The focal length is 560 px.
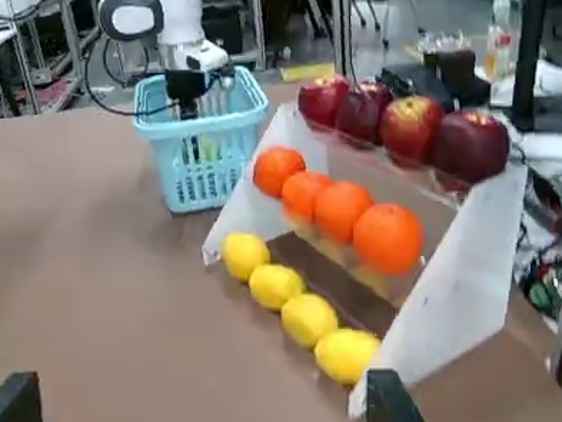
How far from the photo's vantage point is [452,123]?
58.4cm

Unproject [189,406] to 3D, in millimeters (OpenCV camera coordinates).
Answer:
(-100, 212, 606)

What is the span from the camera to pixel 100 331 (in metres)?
0.721

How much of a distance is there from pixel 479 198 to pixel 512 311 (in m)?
0.223

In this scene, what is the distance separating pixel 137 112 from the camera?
968 mm

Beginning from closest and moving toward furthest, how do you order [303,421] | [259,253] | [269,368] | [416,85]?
1. [303,421]
2. [269,368]
3. [259,253]
4. [416,85]

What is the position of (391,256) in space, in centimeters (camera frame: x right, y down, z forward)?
(11.7, 4.8, 61.0)

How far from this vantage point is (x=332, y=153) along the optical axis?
754 millimetres

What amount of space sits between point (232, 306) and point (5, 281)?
0.370 meters

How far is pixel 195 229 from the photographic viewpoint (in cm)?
93.7

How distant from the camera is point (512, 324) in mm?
695

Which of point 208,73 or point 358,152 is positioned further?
point 208,73

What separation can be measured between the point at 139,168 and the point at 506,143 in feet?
2.670

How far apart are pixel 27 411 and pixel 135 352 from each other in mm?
578

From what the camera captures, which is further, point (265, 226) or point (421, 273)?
point (265, 226)

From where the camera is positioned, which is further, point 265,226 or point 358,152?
point 265,226

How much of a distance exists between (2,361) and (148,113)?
0.510 m

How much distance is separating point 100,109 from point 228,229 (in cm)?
92.0

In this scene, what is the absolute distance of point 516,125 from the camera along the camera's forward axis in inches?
48.48

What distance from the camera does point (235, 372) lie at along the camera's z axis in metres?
0.647

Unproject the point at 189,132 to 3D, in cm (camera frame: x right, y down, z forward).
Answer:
(-14.8, -12.7, 88.0)

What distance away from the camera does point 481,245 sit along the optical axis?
598 mm

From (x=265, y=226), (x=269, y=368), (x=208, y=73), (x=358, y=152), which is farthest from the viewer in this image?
(x=208, y=73)
